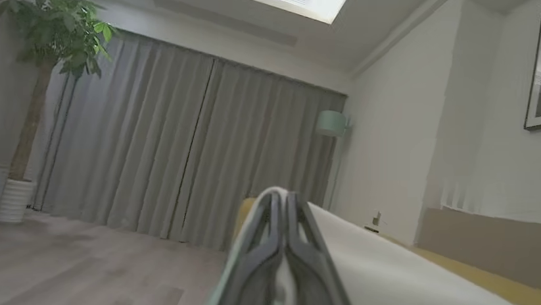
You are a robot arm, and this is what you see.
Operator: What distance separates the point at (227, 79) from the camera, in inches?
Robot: 143.9 in
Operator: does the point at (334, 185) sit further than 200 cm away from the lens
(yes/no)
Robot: Yes
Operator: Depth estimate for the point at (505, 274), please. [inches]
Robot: 43.2 in
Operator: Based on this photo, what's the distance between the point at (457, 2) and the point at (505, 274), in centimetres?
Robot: 162.1 cm
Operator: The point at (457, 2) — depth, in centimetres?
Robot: 194.9 cm
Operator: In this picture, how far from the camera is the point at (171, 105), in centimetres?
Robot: 352.8 cm
